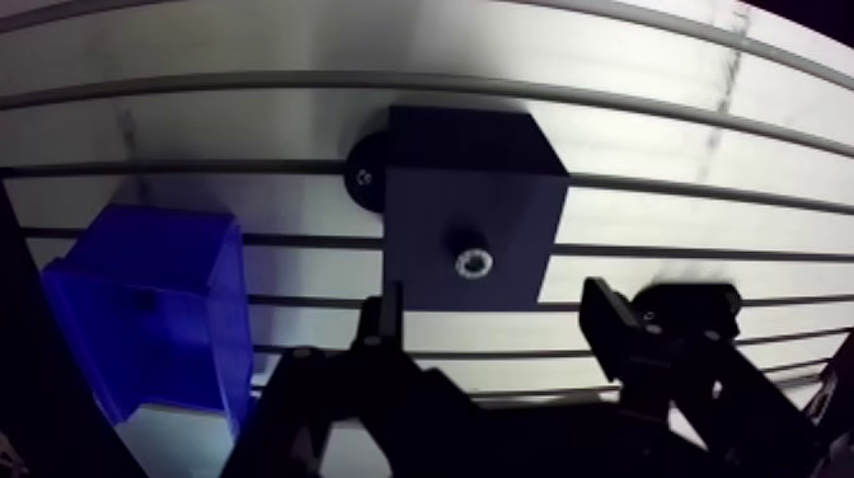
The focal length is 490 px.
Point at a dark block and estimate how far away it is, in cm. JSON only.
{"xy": [470, 210], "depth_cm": 19.6}
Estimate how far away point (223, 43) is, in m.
0.22
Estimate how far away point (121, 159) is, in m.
0.25
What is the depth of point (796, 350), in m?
0.39
